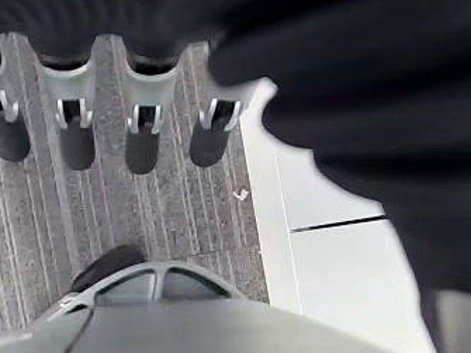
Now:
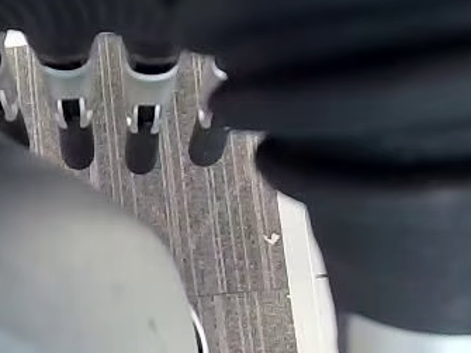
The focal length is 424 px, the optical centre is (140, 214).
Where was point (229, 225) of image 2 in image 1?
[199, 183]
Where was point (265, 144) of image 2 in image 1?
on the gripper
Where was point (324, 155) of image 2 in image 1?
on the gripper
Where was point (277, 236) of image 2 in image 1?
[246, 192]
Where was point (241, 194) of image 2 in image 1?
hidden
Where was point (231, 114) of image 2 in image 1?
on the gripper
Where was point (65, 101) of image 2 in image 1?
on the gripper
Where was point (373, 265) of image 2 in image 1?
on the gripper
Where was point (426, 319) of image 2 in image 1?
on the gripper
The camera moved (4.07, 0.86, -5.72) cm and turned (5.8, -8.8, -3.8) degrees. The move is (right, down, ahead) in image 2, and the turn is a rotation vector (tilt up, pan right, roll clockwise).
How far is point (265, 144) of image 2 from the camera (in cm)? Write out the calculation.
Same point in image 1: it moves with the camera, so can't triangulate
Depth by eye ≈ 7.1 cm
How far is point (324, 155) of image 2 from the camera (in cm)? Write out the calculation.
Same point in image 1: it moves with the camera, so can't triangulate
Depth by eye ≈ 6.0 cm
